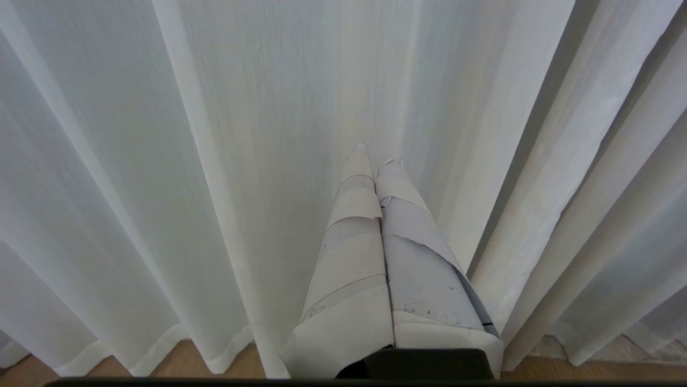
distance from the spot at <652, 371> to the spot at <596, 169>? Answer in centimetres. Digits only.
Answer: 77.8
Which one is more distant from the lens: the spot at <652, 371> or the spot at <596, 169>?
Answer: spot at <652, 371>
